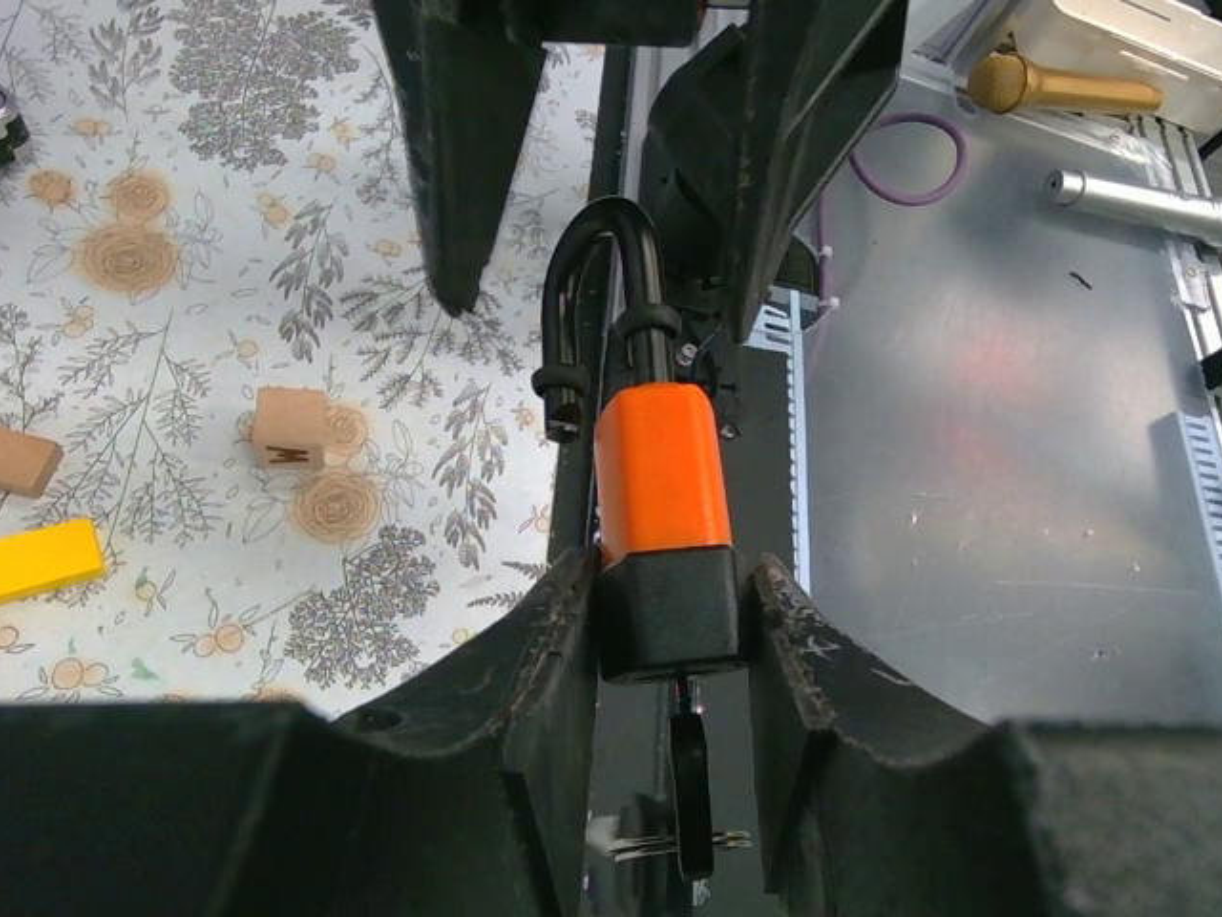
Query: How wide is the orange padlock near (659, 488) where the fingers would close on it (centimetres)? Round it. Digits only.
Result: 2
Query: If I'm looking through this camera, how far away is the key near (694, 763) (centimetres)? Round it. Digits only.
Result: 11
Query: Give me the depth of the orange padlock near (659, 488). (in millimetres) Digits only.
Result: 117
